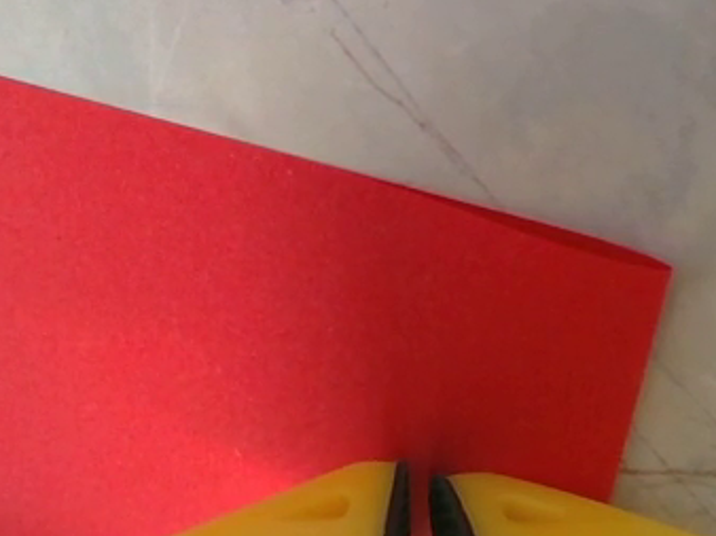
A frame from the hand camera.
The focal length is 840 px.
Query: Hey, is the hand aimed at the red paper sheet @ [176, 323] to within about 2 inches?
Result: Yep.
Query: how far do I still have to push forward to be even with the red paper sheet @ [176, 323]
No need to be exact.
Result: About 1 centimetre, forward only.
